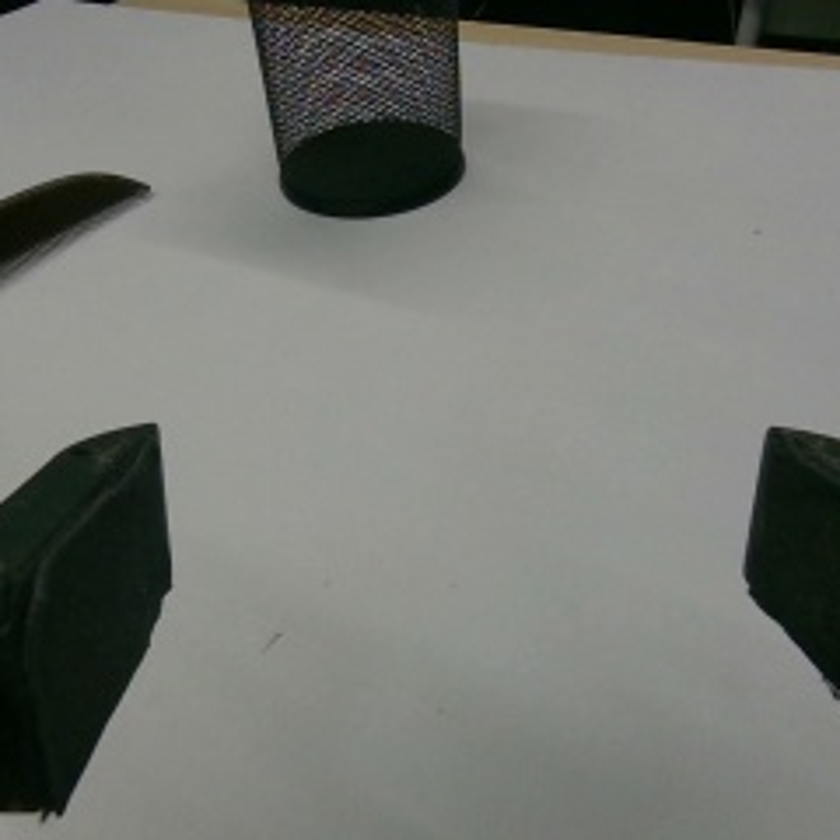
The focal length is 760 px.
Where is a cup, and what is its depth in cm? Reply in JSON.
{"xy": [358, 57], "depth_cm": 27.1}
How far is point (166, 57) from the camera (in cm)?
48.4
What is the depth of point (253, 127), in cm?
39.2
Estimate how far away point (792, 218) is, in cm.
28.7
